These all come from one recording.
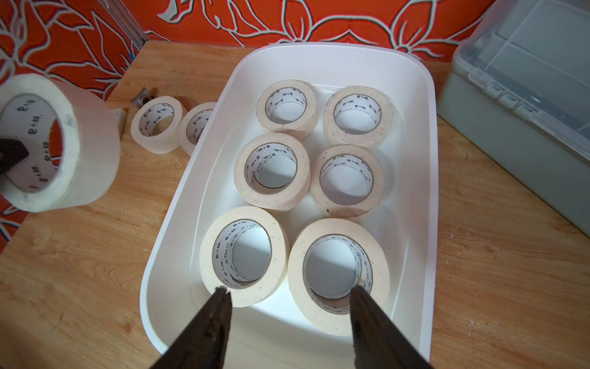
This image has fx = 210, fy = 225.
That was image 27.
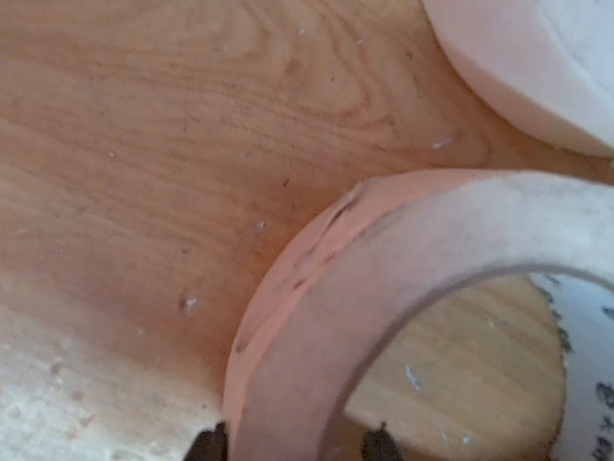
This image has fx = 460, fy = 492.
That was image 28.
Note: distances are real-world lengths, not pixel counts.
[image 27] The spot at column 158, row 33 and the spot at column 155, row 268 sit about 25.9 inches from each other.
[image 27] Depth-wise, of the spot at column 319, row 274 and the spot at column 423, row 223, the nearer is the spot at column 423, row 223.
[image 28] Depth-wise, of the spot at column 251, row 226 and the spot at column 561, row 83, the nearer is the spot at column 561, row 83.
